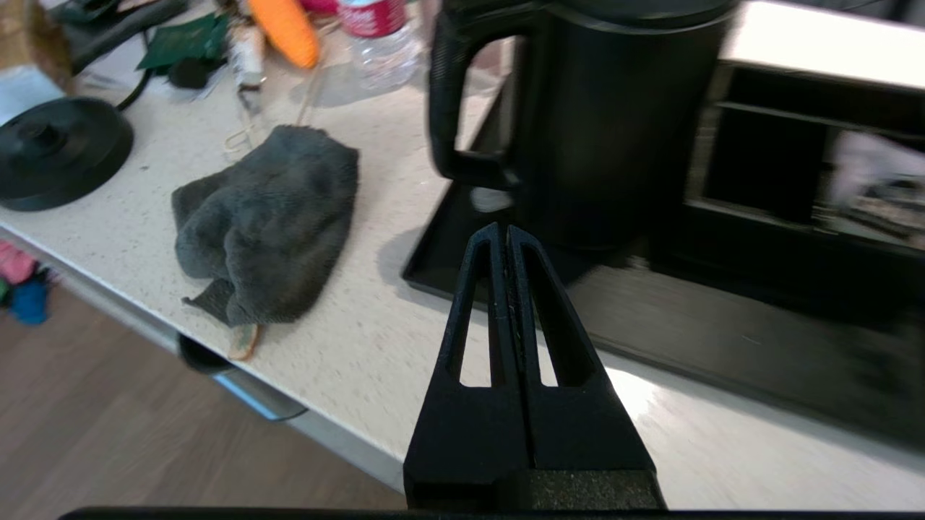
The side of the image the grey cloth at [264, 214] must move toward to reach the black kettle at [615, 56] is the right.
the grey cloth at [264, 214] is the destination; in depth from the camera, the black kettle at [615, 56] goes farther
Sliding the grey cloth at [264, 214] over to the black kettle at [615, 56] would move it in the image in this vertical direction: up.
